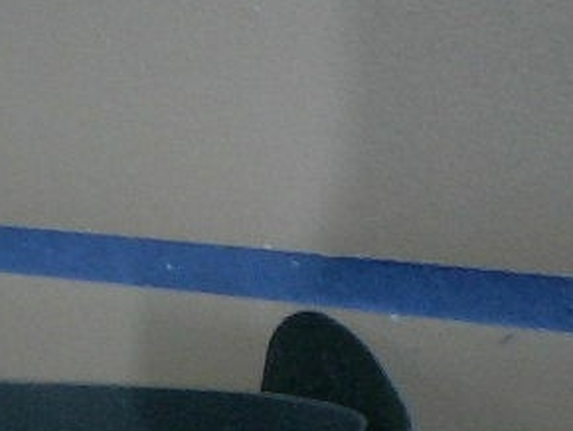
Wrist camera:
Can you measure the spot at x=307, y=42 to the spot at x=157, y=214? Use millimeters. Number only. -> 47
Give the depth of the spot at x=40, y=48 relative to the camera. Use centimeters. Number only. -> 19.2
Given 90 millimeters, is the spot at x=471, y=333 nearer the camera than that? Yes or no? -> no
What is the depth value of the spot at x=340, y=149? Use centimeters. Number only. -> 17.7
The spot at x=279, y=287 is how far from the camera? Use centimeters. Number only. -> 18.4
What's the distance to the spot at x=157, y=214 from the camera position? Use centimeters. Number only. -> 19.0
